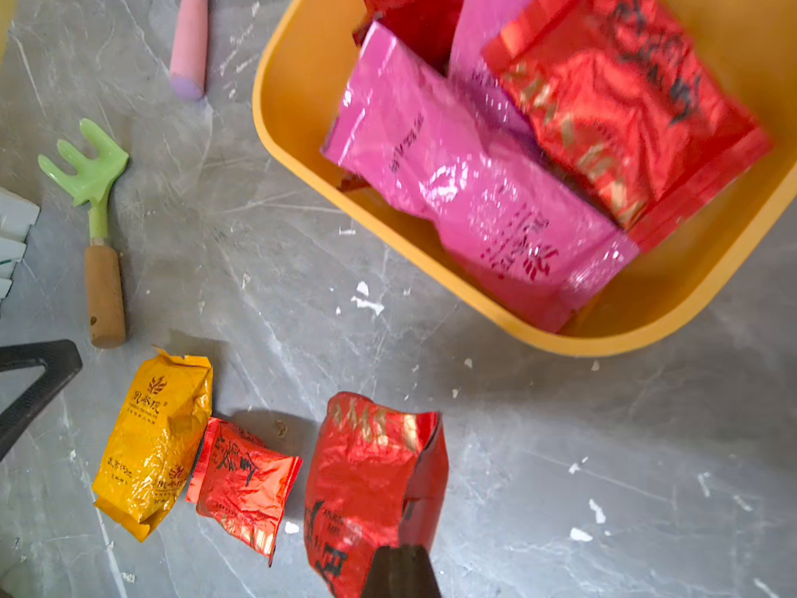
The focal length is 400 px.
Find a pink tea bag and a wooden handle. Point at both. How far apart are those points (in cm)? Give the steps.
Pink tea bag: at (450, 170), depth ≈ 16.4 cm
Wooden handle: at (101, 259), depth ≈ 32.7 cm
Difference in the image plane ≈ 26.2 cm
Depth difference = 32.7 - 16.4 = 16.3 cm
Straight-line distance = sqrt(difference in the image plane^2 + depth difference^2) = sqrt(26.2^2 + 16.3^2) = 30.9 cm
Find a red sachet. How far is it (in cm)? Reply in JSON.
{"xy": [636, 120], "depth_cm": 14.6}
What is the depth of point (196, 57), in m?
0.322
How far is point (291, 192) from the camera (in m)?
0.289
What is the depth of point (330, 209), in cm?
27.6
